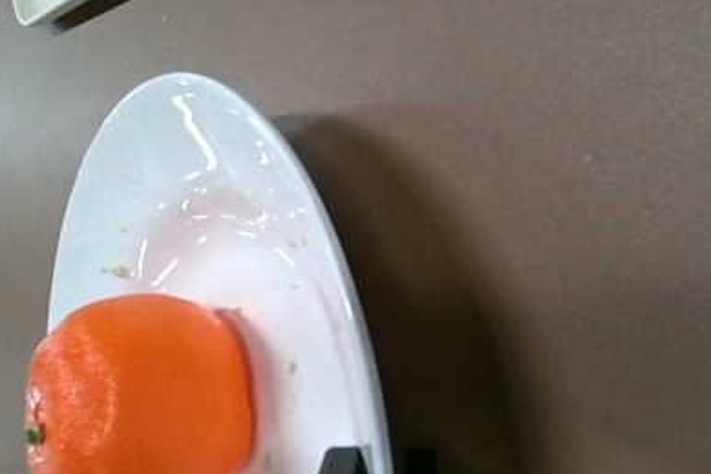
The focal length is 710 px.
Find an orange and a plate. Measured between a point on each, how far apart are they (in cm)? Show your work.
Orange: at (139, 396), depth: about 19.4 cm
Plate: at (196, 205), depth: about 24.0 cm
Offset across the image: about 5.4 cm
Depth offset = 24.0 - 19.4 = 4.6 cm
Total distance = sqrt(offset across the image^2 + depth offset^2) = sqrt(5.4^2 + 4.6^2) = 7.1 cm
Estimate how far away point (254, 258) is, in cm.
22.4
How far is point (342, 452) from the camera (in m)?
0.154
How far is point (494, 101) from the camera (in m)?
0.162
